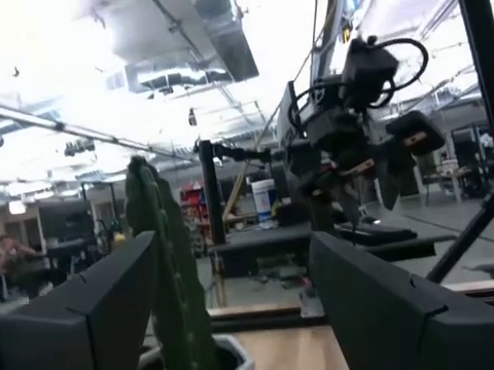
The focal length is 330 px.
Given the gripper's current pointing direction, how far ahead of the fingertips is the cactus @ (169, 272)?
It's 19.4 centimeters.
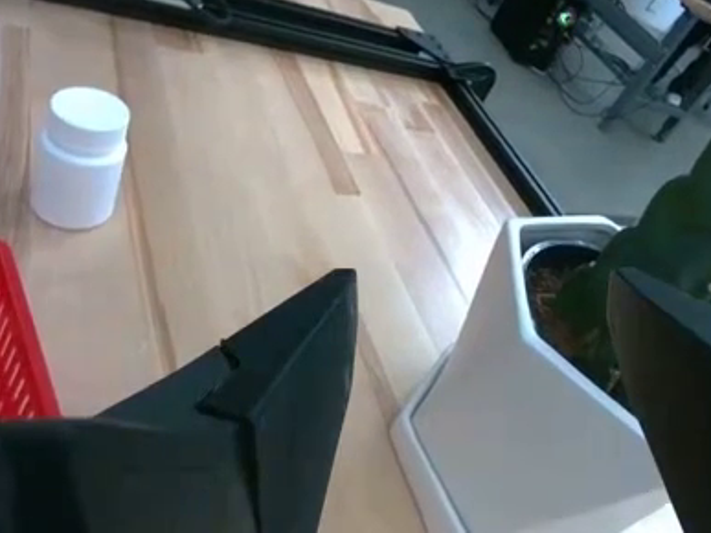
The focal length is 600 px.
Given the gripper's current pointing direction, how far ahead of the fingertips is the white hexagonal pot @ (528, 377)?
It's 9.7 centimeters.
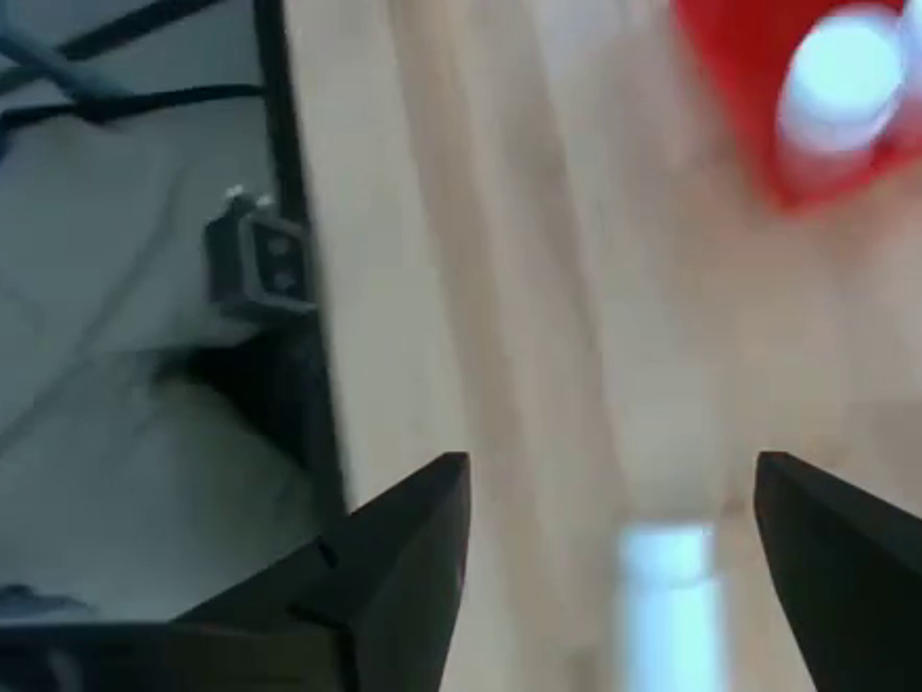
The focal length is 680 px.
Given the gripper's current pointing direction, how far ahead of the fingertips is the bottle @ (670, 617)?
It's 11.7 centimeters.
